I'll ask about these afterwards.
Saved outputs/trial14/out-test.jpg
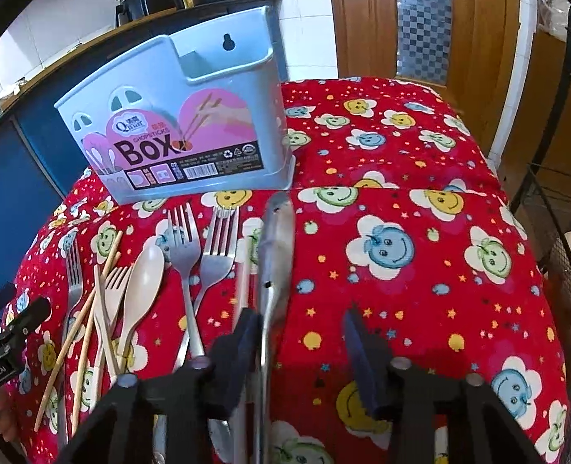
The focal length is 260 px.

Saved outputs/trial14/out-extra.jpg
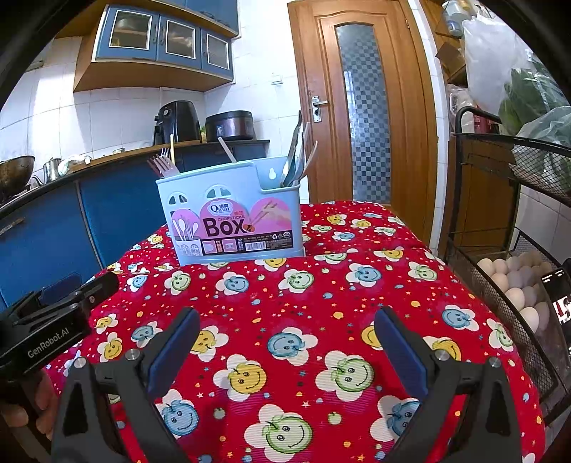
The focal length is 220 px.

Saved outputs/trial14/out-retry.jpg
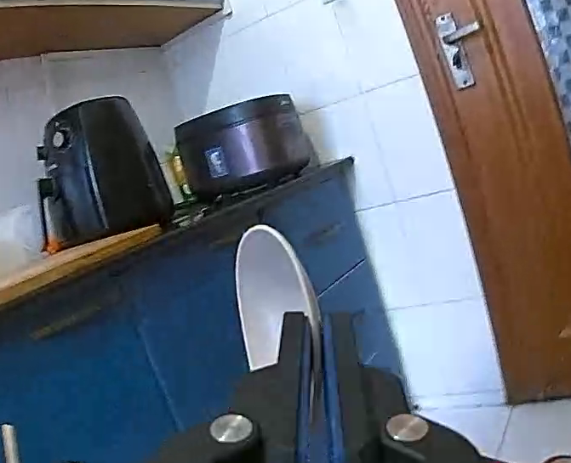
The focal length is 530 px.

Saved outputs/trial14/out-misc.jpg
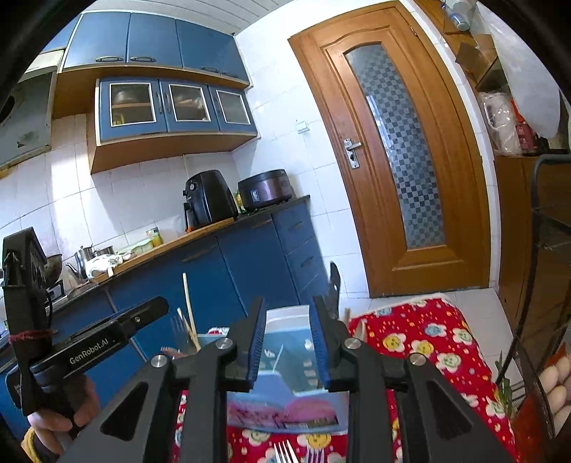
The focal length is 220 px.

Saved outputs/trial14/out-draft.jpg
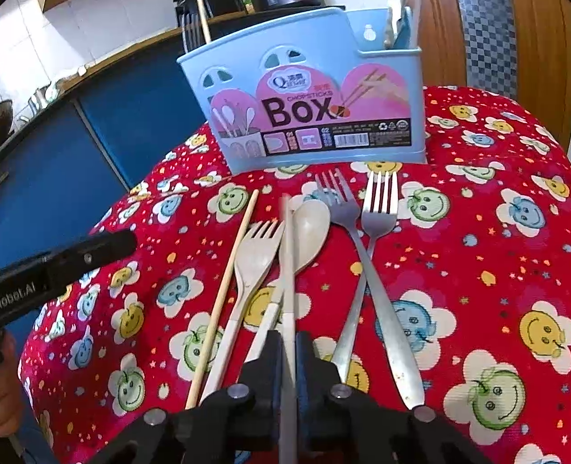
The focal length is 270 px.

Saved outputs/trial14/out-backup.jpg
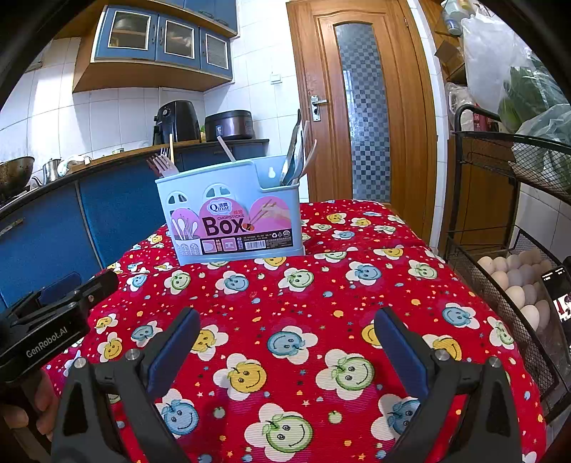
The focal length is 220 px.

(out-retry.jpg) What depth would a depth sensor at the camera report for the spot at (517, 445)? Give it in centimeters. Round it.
115
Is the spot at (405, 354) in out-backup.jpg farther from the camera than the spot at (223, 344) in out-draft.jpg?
no
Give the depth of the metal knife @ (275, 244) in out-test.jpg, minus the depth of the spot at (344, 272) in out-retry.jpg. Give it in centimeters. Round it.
-118
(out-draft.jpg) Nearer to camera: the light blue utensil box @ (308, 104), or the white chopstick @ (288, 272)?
white chopstick
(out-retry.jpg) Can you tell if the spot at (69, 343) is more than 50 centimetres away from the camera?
yes
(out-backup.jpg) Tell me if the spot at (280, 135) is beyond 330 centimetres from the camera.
no
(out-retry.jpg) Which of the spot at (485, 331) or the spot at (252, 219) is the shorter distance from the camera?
spot at (252, 219)
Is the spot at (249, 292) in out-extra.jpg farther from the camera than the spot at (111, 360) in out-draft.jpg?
yes
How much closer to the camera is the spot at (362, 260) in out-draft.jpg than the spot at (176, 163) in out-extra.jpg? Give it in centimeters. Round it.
61
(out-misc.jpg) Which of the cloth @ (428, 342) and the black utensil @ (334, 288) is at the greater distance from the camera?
cloth
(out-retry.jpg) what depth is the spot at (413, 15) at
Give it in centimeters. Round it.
115
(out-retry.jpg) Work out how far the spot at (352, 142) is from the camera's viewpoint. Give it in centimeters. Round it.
137
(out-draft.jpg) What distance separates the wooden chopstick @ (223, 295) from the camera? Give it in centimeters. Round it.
15
